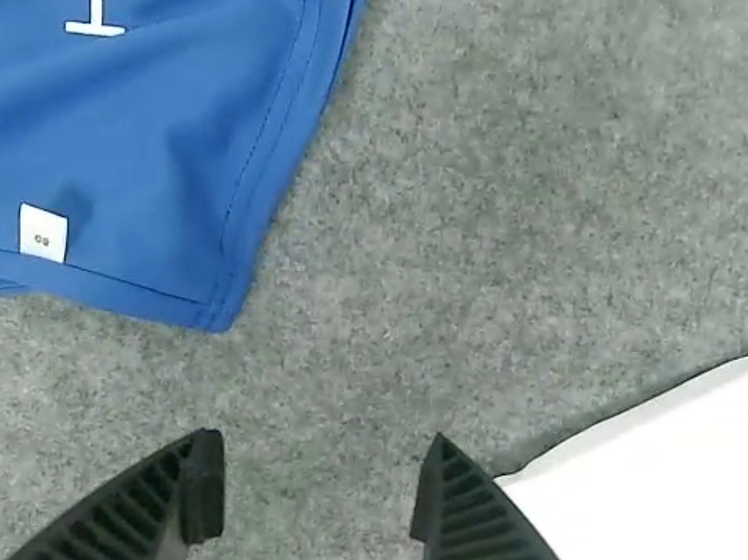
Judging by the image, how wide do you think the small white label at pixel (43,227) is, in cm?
1.5 cm
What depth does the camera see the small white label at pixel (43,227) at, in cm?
23.7 cm
